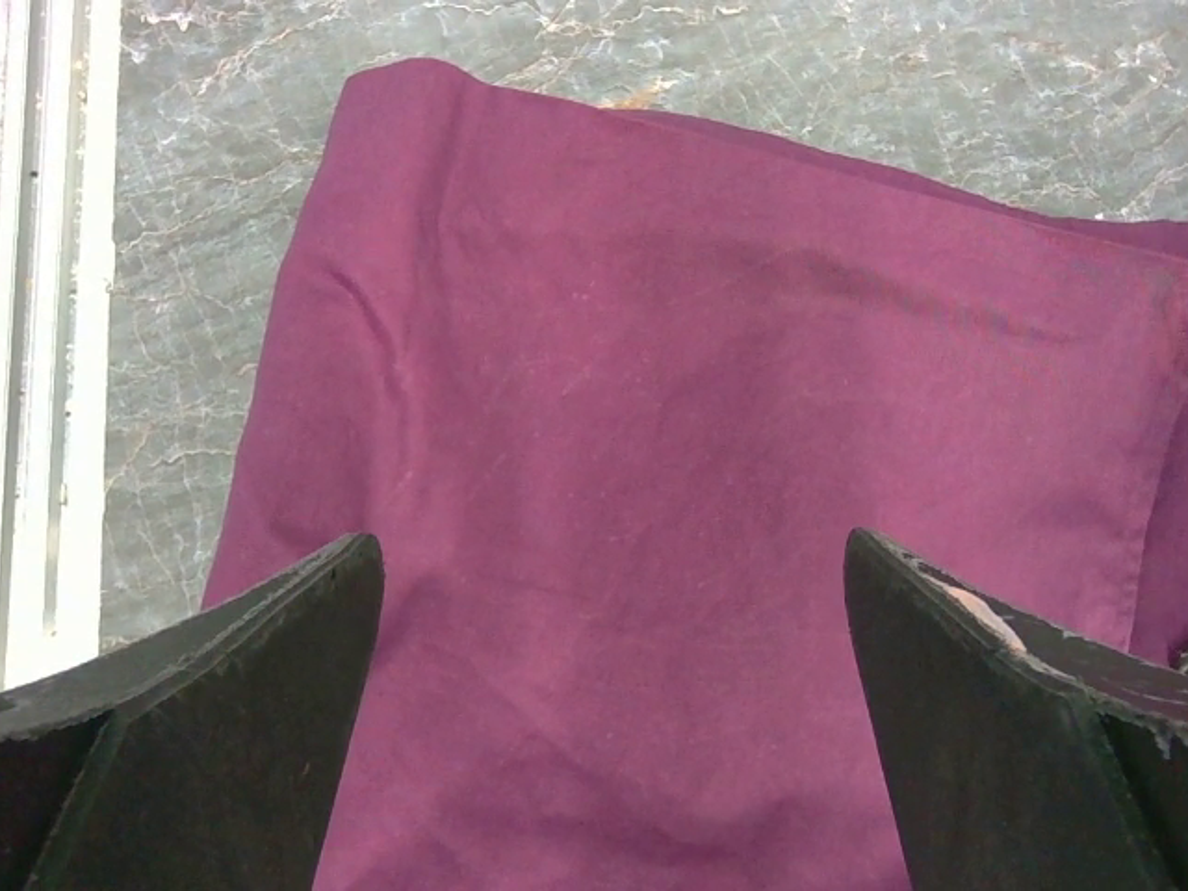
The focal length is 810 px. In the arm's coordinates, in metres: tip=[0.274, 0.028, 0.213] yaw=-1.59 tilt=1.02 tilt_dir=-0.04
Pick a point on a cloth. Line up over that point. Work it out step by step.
Cloth: pixel (663, 344)
Spot straight below the gripper: (595, 555)
Offset right in the picture ≈ 0.025 m
Offset up in the picture ≈ 0.077 m
Picture right, in the arm's axes = (cos(yaw), sin(yaw)) = (cos(-1.59), sin(-1.59)) = (-0.019, -1.000)
Picture up, in the arm's axes = (-sin(yaw), cos(yaw)) = (1.000, -0.019)
Move = offset right × picture right + offset up × picture up = 0.025 × (-0.019, -1.000) + 0.077 × (1.000, -0.019) = (0.077, -0.026) m
Target = tip + move = (0.274, 0.028) + (0.077, -0.026) = (0.351, 0.002) m
Length of the move = √(0.077² + (-0.026)²) = 0.081 m
Lined up already (within 0.02 m)? 0.081 ≥ 0.02, so no
